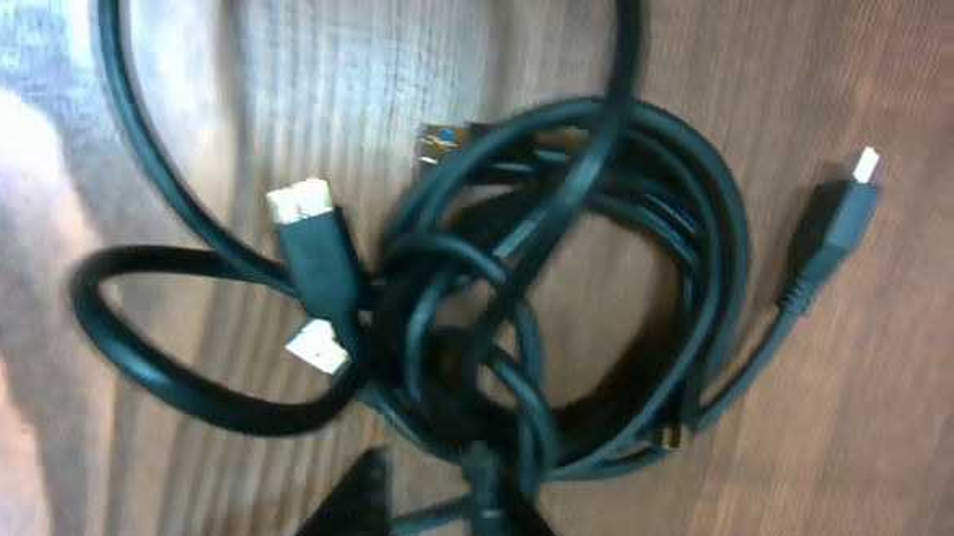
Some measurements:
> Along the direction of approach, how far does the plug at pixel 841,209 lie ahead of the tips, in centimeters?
8.8 cm
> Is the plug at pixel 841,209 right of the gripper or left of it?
Right
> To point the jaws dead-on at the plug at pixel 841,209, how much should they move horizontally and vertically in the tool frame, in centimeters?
Right: 12.8 cm / up: 2.4 cm
